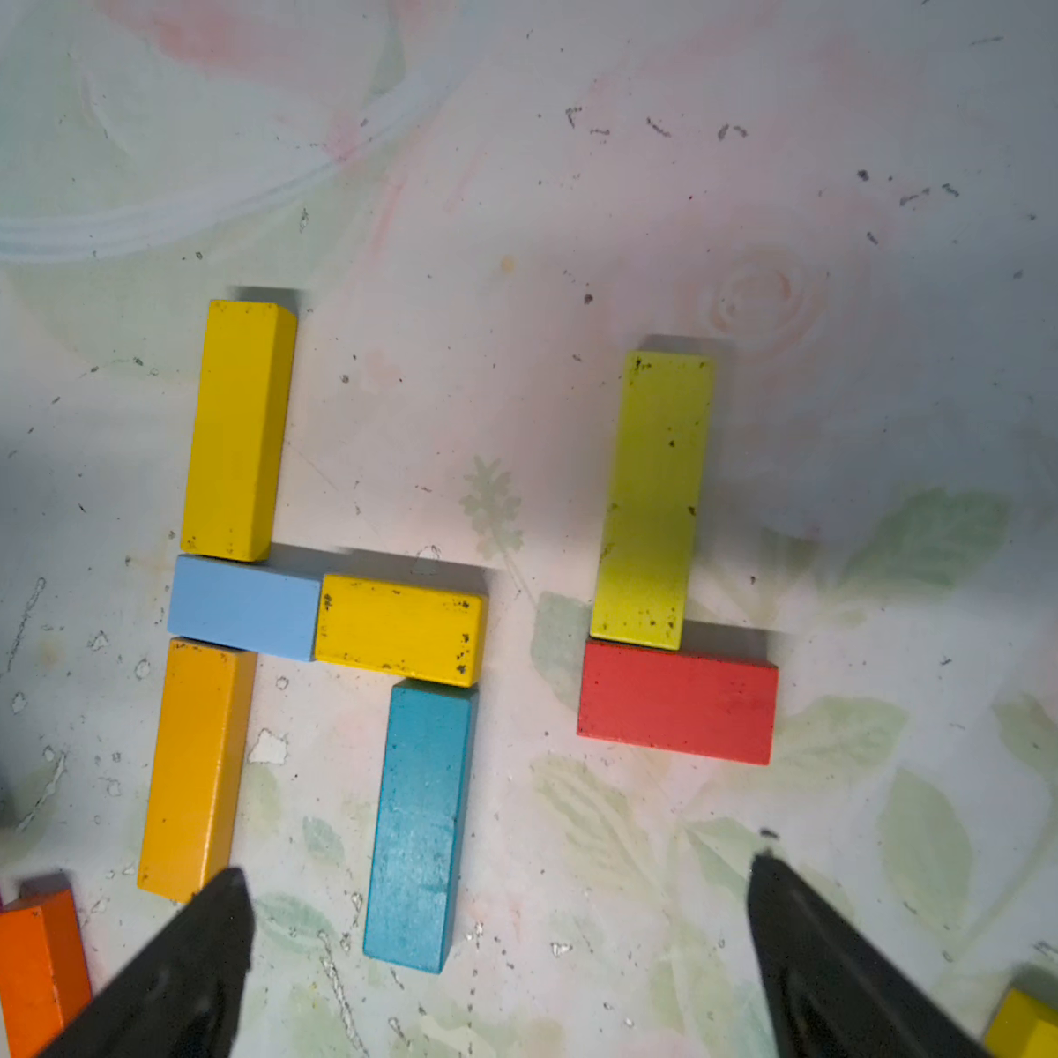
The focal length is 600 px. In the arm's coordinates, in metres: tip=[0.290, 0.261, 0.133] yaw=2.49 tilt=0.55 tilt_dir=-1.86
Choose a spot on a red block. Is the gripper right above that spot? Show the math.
Red block: pixel (667, 699)
Going straight down, the gripper lands at: (552, 711)
Error right in the picture ~ 0.038 m
Error up in the picture ~ 0.009 m
Picture right, in the arm's axes = (cos(yaw), sin(yaw)) = (cos(2.49), sin(2.49)) = (-0.795, 0.606)
Picture up, in the arm's axes = (-sin(yaw), cos(yaw)) = (-0.606, -0.795)
Move = error right * picture right + error up * picture up = 0.038 * (-0.795, 0.606) + 0.009 * (-0.606, -0.795) = (-0.036, 0.016) m
New position = tip + move = (0.290, 0.261) + (-0.036, 0.016) = (0.254, 0.277) m
Length of the move = sqrt((-0.036)**2 + 0.016**2) = 0.039 m
Lined up (within 0.02 m)? 0.039 >= 0.02, so no
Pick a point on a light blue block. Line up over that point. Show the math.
Light blue block: pixel (433, 714)
Going straight down, the gripper lands at: (552, 711)
Error right in the picture ~ -0.040 m
Error up in the picture ~ 0.000 m
Picture right, in the arm's axes = (cos(yaw), sin(yaw)) = (cos(2.49), sin(2.49)) = (-0.795, 0.606)
Picture up, in the arm's axes = (-sin(yaw), cos(yaw)) = (-0.606, -0.795)
Move = error right * picture right + error up * picture up = -0.040 * (-0.795, 0.606) + 0.000 * (-0.606, -0.795) = (0.032, -0.024) m
New position = tip + move = (0.290, 0.261) + (0.032, -0.024) = (0.322, 0.237) m
Length of the move = sqrt(0.032**2 + (-0.024)**2) = 0.040 m
Lined up before moving (within 0.02 m)? 0.040 >= 0.02, so no
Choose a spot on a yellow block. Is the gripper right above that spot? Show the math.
Yellow block: pixel (227, 501)
Going straight down, the gripper lands at: (552, 711)
Error right in the picture ~ -0.120 m
Error up in the picture ~ 0.070 m
Picture right, in the arm's axes = (cos(yaw), sin(yaw)) = (cos(2.49), sin(2.49)) = (-0.795, 0.606)
Picture up, in the arm's axes = (-sin(yaw), cos(yaw)) = (-0.606, -0.795)
Move = error right * picture right + error up * picture up = -0.120 * (-0.795, 0.606) + 0.070 * (-0.606, -0.795) = (0.053, -0.128) m
New position = tip + move = (0.290, 0.261) + (0.053, -0.128) = (0.343, 0.133) m
Length of the move = sqrt(0.053**2 + (-0.128)**2) = 0.139 m
Lined up (within 0.02 m)? 0.139 >= 0.02, so no
